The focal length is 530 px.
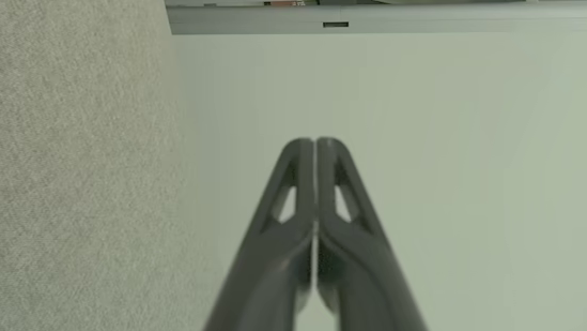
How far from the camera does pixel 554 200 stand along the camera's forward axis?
85.3 cm

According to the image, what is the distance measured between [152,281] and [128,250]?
45mm

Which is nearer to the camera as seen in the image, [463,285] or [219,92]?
[219,92]

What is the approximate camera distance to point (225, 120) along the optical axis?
31.15 inches

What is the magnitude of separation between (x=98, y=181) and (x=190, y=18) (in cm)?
46.8

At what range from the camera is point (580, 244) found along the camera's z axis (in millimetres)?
910

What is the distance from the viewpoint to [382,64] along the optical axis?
719mm

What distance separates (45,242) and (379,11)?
547 mm

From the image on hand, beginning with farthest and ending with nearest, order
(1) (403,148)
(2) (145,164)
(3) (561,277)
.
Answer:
1. (3) (561,277)
2. (1) (403,148)
3. (2) (145,164)

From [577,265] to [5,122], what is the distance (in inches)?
38.77

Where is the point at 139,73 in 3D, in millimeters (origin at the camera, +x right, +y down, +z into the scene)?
(-98, -59, 329)

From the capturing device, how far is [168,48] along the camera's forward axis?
39.1cm

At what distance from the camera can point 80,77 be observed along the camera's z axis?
0.845ft

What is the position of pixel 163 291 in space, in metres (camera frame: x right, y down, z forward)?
(-0.090, 0.087, 0.369)

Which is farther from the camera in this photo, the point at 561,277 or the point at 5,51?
the point at 561,277

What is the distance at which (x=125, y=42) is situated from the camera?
30.9 cm

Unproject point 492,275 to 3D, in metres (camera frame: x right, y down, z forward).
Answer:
(0.366, 0.201, 0.968)

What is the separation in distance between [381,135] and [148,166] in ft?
1.661

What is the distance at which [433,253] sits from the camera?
3.077 ft

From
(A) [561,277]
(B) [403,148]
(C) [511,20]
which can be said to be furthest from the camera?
(A) [561,277]

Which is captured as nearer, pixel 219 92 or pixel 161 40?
pixel 161 40

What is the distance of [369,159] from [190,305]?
452mm

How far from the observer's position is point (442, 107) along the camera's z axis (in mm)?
754
